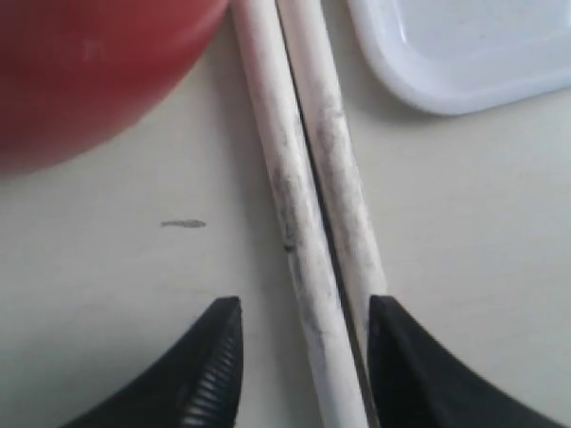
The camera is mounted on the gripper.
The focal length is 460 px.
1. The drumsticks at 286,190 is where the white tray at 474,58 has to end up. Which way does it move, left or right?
Left
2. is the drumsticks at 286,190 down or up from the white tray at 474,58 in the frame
Down
